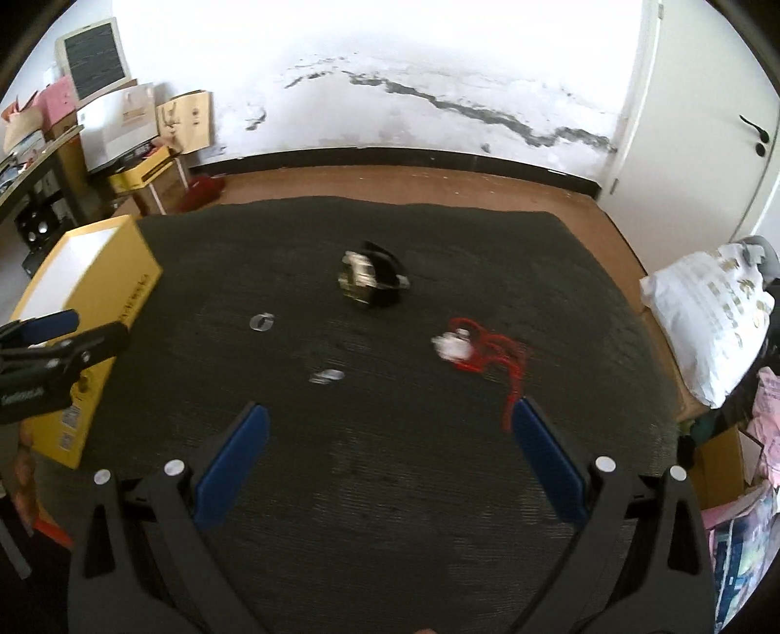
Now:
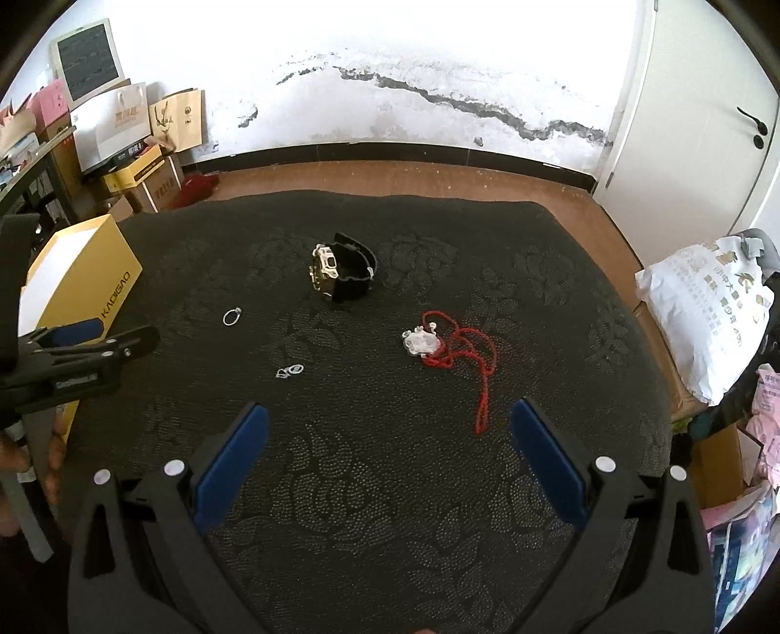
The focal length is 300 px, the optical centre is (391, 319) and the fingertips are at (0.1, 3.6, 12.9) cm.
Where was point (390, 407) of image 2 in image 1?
[425, 411]
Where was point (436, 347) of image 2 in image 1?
[466, 352]
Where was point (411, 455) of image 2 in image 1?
[448, 455]
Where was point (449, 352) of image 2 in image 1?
[480, 358]
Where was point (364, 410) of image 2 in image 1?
[400, 414]
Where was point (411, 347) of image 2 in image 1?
[442, 352]
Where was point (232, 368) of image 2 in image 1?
[264, 373]
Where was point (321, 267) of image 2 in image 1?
[354, 274]
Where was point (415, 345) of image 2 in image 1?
[447, 350]
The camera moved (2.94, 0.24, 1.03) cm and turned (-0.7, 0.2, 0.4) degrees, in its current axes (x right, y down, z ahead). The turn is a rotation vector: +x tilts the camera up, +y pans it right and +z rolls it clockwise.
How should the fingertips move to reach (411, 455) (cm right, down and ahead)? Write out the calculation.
In image 1: (448, 455)
Lens distortion: too large to triangulate
Estimated depth ~ 21.0 cm
Right of the camera ~ 1.5 cm
Down from the camera ~ 10.3 cm
Offset = (right, down, depth) - fingertips = (1.5, 10.3, 21.0) - (0.1, 3.6, 12.9) = (1.4, 6.7, 8.1) cm
Between the fingers? no
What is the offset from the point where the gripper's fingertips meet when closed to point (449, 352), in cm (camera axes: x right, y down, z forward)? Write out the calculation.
In image 1: (480, 358)
Lens distortion: small
Without the rotation = (480, 358) rotated by (0.7, -0.2, -0.4) degrees = (479, 354)
Shift in x = 479 - 449 = 30 px
Pixels from centre = 479 - 391 = 88 px
Depth = (focal length * move right - pixels from centre * move ahead) / shift = (300 * 2.94 - 88 * 1.03) / 30 = (882 - 90.64) / 30 = 791.36 / 30 = 26.4 cm
Right of the camera = (x - centre x) * depth / focal length = (449 - 391) * 26.4 / 300 = 5.1 cm
Down from the camera = (y - centre y) * depth / focal length = (352 - 319) * 26.4 / 300 = 2.9 cm
Offset = (right, down, depth) - fingertips = (5.1, 2.9, 26.4) - (0.1, 3.6, 12.9) = (5.0, -0.7, 13.5) cm
Between the fingers? no
